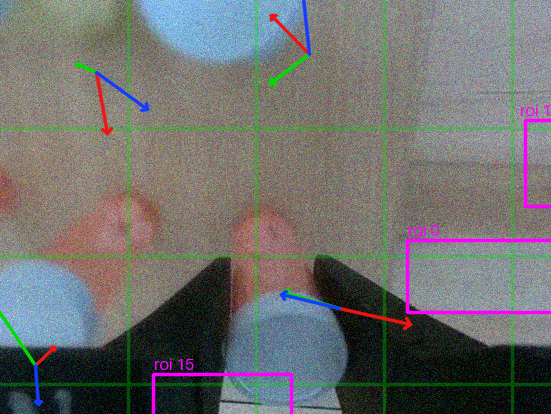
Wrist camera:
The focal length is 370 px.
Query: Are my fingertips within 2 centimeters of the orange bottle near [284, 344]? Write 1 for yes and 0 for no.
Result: 0
